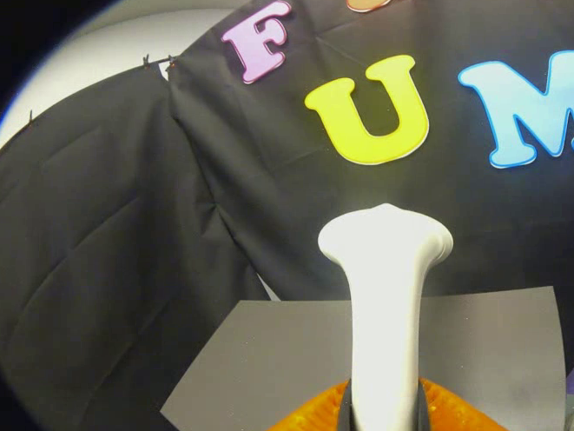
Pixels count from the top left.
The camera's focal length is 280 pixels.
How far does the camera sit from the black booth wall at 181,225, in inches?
37.4 in.

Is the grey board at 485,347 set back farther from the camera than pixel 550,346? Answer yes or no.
Yes.

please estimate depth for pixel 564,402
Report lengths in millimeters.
84 mm.

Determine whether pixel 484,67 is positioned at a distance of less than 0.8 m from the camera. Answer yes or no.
Yes.

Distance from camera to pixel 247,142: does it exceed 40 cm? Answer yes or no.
Yes.

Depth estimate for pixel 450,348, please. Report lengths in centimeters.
20.6 cm.

